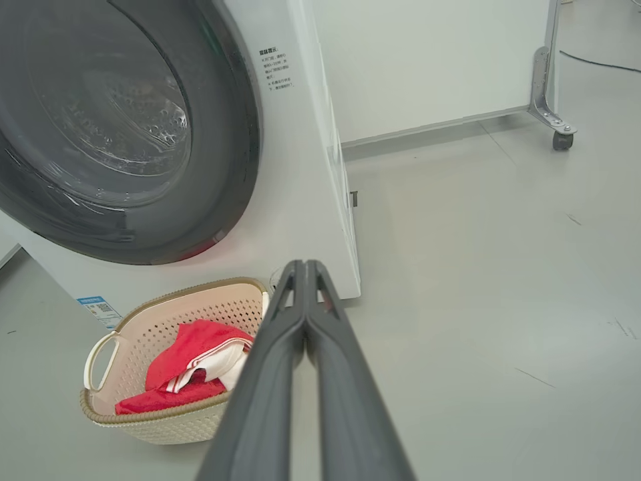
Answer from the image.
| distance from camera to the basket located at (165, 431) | 41.4 cm |
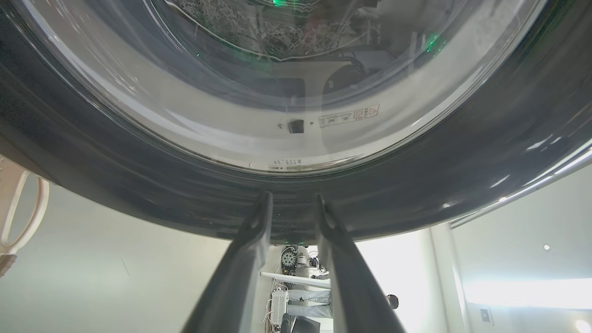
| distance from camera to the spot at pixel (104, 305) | 47.5 cm |
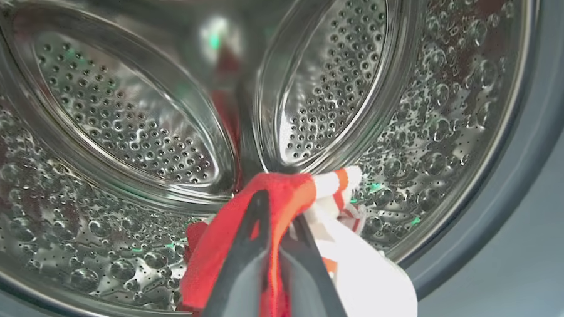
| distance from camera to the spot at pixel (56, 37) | 31.5 cm |
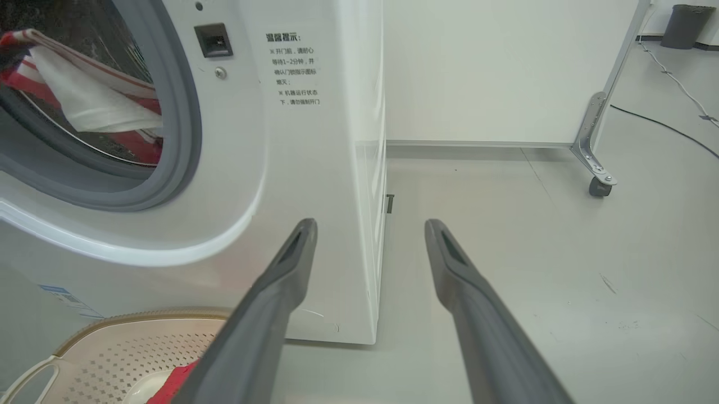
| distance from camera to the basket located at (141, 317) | 36.3 cm |
